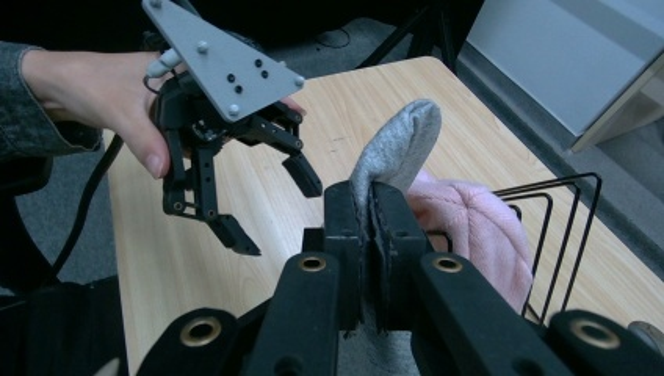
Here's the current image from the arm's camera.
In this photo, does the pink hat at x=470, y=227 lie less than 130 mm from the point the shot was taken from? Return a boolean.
false
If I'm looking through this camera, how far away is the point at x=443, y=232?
232 mm
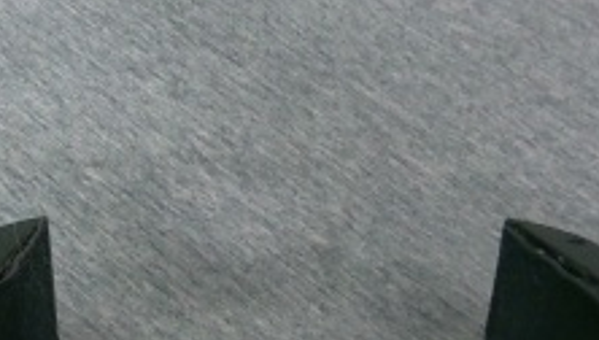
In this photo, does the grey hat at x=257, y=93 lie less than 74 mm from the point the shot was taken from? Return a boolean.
false
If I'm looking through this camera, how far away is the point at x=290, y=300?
112 mm
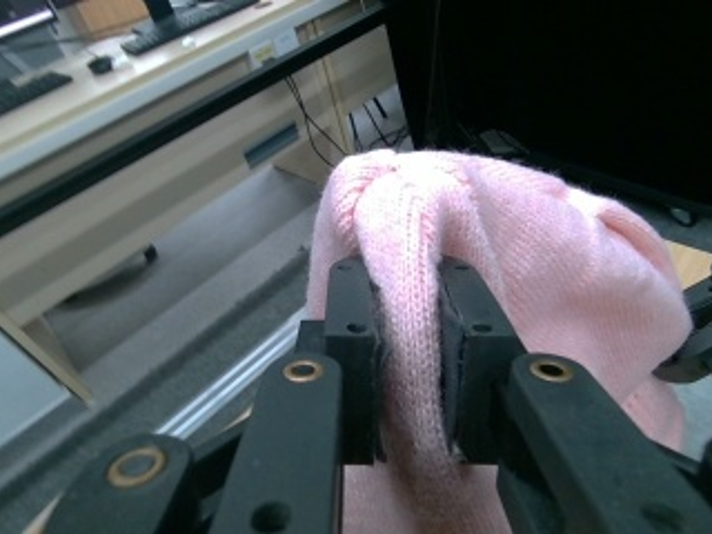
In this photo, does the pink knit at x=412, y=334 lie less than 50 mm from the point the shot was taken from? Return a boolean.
false
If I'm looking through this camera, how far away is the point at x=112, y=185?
1254 mm
